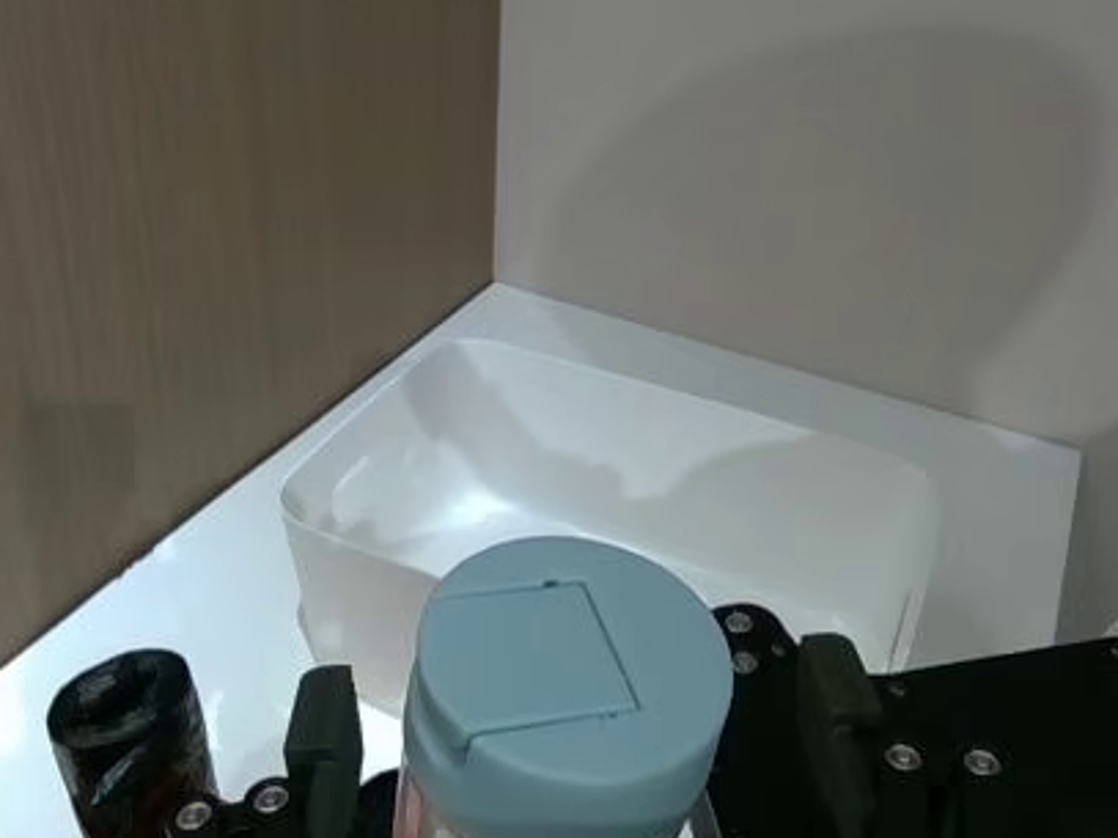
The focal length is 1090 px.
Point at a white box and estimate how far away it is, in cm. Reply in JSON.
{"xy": [613, 484], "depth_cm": 66.4}
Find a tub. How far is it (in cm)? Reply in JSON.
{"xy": [559, 718], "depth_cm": 16.4}
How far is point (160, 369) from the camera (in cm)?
62.6
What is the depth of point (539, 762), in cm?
16.0
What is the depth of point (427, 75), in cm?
79.2
